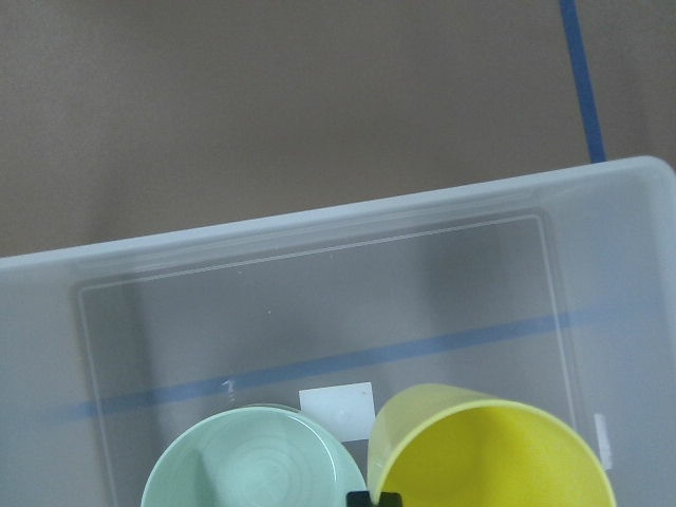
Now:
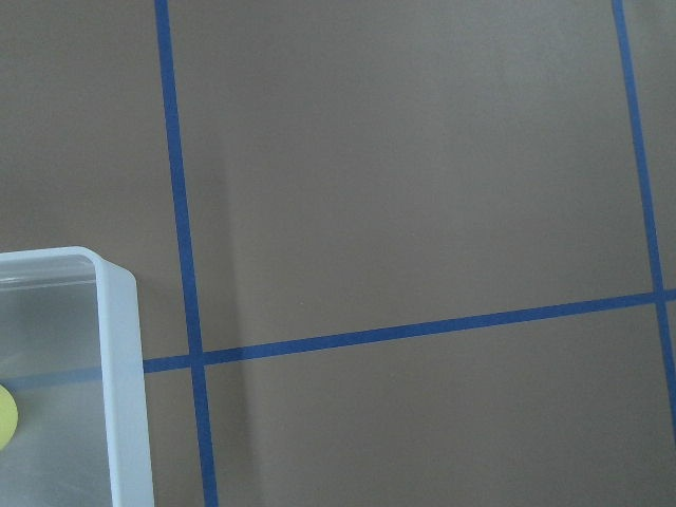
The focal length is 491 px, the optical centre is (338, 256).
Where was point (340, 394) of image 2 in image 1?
out of view
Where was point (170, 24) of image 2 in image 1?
out of view
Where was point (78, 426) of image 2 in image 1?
[497, 392]
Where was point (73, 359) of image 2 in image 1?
[485, 314]
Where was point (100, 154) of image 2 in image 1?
[493, 66]
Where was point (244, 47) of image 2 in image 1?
out of view
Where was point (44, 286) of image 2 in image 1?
[446, 230]
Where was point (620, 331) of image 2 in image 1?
out of view
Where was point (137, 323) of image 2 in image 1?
[560, 267]
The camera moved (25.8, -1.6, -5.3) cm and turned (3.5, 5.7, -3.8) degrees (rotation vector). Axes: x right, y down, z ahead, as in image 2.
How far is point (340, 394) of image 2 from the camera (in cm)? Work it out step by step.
Match in image 1: out of view, so can't triangulate
Depth by eye ≈ 39.6 cm
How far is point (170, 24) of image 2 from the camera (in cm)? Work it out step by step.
Match in image 1: out of view, so can't triangulate
Depth by eye ≈ 39.3 cm
